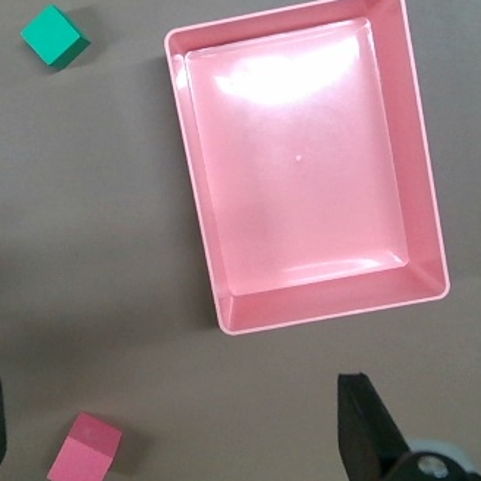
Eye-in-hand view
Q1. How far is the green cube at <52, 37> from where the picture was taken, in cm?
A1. 61.9 centimetres or so.

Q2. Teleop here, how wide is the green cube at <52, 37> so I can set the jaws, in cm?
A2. Probably around 6.0 centimetres.

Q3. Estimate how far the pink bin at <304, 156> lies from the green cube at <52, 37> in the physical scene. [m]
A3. About 0.315 metres.

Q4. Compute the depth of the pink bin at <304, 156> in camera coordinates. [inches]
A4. 26.3 inches.

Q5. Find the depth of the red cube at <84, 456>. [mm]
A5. Roughly 660 millimetres from the viewpoint.

